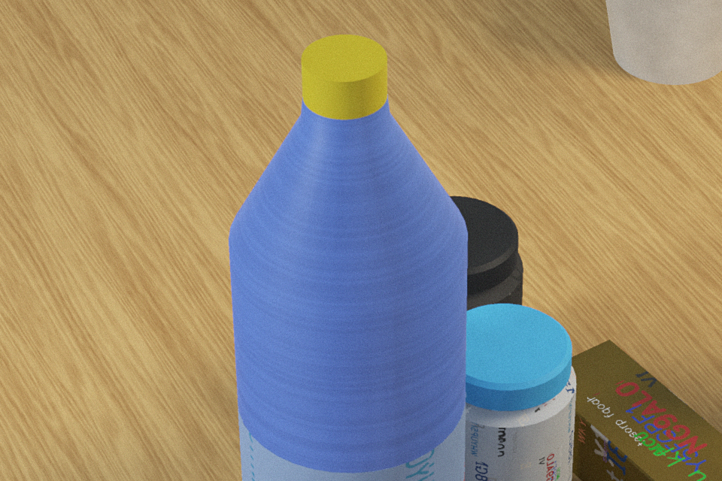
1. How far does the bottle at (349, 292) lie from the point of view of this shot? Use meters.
0.91 metres
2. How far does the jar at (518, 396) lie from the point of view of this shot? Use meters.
1.04 metres
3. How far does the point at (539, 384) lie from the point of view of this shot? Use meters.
1.04 metres
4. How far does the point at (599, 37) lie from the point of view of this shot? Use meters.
1.47 metres
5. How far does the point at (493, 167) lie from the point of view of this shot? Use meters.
1.37 metres
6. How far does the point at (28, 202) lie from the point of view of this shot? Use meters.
1.35 metres
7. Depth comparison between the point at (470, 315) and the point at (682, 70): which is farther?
the point at (682, 70)
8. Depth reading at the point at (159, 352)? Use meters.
1.25 metres
